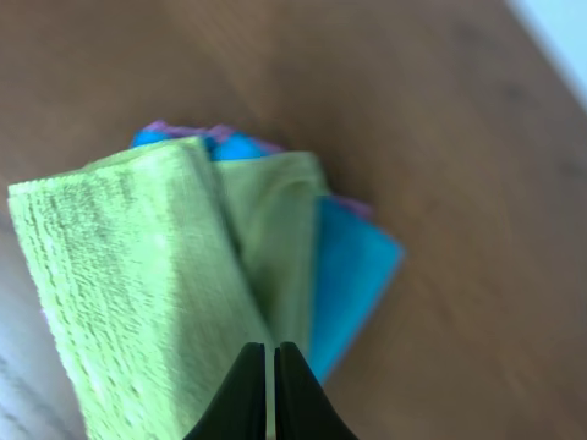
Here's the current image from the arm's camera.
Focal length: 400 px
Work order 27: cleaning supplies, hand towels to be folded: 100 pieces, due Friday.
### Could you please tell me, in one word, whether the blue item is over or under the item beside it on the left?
Under

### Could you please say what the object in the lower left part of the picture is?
It is a light green cloth.

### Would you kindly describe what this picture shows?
A folded light green cloth lies over a blue item with purple edging on a brown surface, with the dark tips of a gripper at the bottom.

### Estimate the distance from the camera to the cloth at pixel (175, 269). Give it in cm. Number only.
17.1

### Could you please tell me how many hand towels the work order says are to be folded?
The work order says 100 pieces are to be folded.

